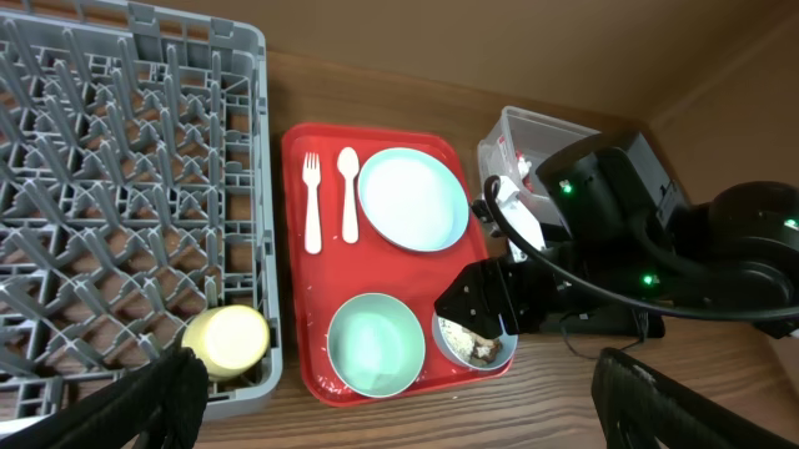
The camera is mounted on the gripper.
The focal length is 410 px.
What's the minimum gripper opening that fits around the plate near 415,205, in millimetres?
185
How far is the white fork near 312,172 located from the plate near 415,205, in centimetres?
16.4
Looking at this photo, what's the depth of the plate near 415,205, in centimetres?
63.6
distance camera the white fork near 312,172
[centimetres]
58.9
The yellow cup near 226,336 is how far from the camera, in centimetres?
35.8
